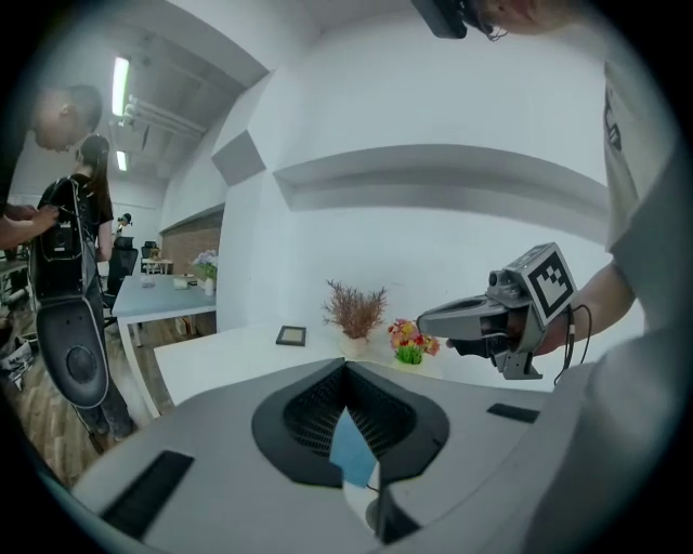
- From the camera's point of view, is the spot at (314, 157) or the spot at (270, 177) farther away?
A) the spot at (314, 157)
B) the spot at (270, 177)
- B
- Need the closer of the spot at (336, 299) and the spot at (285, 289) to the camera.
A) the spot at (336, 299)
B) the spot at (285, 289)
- A
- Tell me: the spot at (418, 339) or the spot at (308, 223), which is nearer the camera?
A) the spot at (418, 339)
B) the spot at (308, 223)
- A
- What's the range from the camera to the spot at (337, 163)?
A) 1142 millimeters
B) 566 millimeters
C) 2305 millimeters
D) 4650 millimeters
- B
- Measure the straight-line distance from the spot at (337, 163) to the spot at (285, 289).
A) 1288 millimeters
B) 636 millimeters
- B
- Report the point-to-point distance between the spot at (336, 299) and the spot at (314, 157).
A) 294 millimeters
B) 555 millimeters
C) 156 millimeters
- B
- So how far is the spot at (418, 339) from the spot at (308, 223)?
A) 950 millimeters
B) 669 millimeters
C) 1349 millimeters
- B
